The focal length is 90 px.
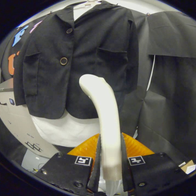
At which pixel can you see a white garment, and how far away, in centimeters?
[63,131], 25.4 centimeters

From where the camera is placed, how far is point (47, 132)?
24.4 cm

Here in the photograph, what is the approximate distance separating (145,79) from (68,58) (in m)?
0.71

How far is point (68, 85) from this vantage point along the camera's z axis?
21.2cm

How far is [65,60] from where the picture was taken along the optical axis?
0.610 ft

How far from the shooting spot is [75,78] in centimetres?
20.8

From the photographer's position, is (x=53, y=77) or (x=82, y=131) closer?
(x=53, y=77)

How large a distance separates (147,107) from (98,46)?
2.581 feet

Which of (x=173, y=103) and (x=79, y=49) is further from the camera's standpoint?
(x=173, y=103)

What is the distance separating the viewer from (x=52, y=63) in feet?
0.59

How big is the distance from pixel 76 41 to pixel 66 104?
192 mm

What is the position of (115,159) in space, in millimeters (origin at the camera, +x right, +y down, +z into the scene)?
(17, 85, 79)

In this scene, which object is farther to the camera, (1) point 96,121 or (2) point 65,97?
(1) point 96,121

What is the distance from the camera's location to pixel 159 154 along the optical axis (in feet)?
0.17

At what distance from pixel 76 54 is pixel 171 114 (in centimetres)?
70.6

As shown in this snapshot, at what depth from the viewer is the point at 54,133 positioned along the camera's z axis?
25.0cm

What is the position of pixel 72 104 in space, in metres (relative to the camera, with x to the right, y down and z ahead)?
(-0.069, 0.018, 0.229)

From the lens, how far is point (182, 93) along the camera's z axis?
368 millimetres

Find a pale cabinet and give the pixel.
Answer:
(14, 119)

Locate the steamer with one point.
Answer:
(105,114)

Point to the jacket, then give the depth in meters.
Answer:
(77, 62), 0.194 meters
